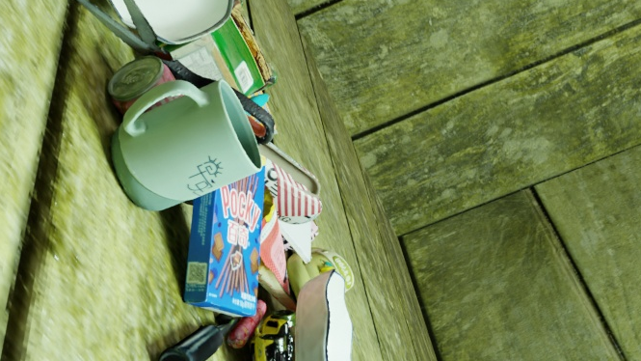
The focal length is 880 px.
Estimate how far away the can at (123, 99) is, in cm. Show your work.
Edges: (144, 55), (135, 204)
Real span ≈ 13.7 cm
Span in the image = √((144 − 135)² + (204 − 55)²) = 149 px
Depth = focal length × real span ÷ span in the image = 880 × 13.7 ÷ 149 = 80.9 cm
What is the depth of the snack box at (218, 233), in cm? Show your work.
Edges: (260, 168), (246, 316)
Real span ≈ 13.5 cm
Span in the image = √((260 − 246)² + (316 − 168)²) = 149 px
Depth = focal length × real span ÷ span in the image = 880 × 13.5 ÷ 149 = 79.7 cm
